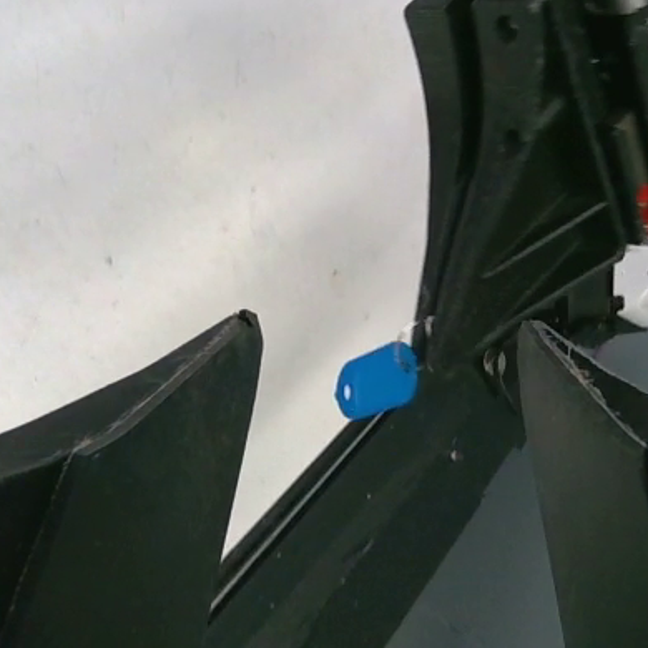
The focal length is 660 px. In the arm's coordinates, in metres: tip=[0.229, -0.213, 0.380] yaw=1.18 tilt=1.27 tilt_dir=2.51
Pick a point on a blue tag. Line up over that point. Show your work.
Blue tag: pixel (378, 379)
Spot straight below the gripper: (60, 407)
Error right in the image ≈ 0.045 m
Error up in the image ≈ -0.002 m
Image right, in the arm's axes = (cos(yaw), sin(yaw)) = (cos(1.18), sin(1.18)) = (0.381, 0.925)
Image up, in the arm's axes = (-sin(yaw), cos(yaw)) = (-0.925, 0.381)
Move = error right × image right + error up × image up = 0.045 × (0.381, 0.925) + (-0.002) × (-0.925, 0.381) = (0.019, 0.041) m
Goal = tip + move = (0.229, -0.213) + (0.019, 0.041) = (0.248, -0.172) m
Length of the move = √(0.019² + 0.041²) = 0.045 m
Already lined up (within 0.02 m)? 0.045 ≥ 0.02, so no
